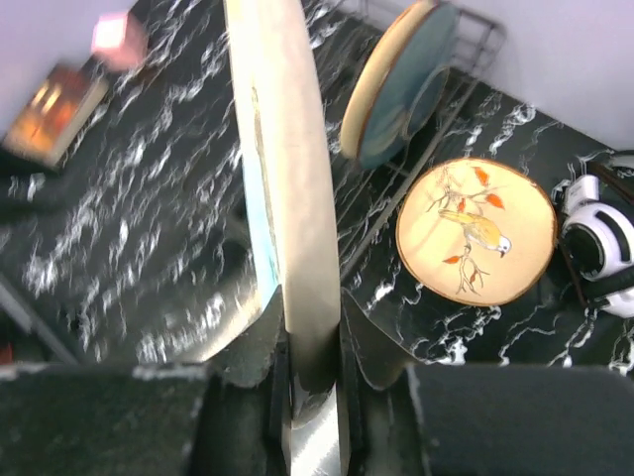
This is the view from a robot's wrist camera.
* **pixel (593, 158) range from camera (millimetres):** 526
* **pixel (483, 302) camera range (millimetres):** 493
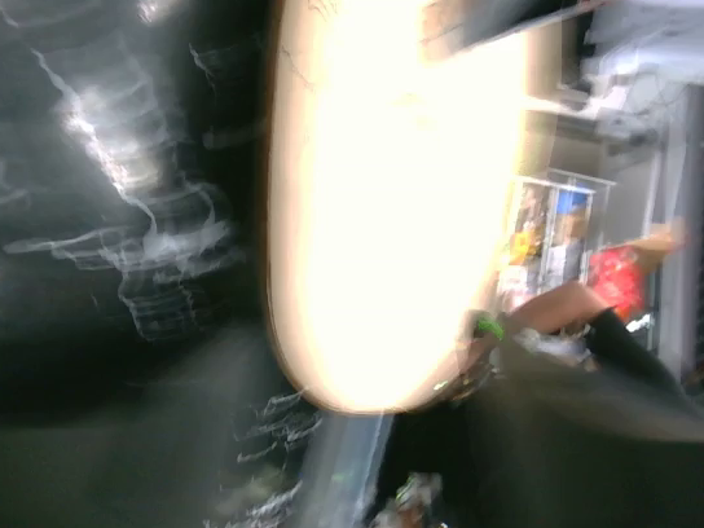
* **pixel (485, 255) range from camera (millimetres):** 276
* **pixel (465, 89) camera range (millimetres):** 231
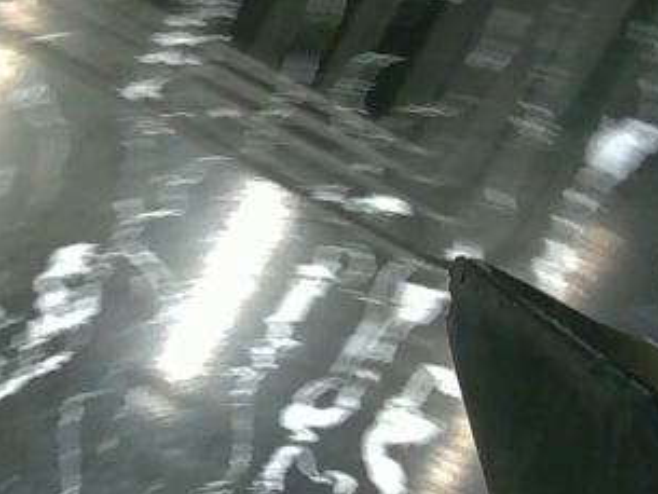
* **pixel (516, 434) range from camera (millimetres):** 123
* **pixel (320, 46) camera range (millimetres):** 358
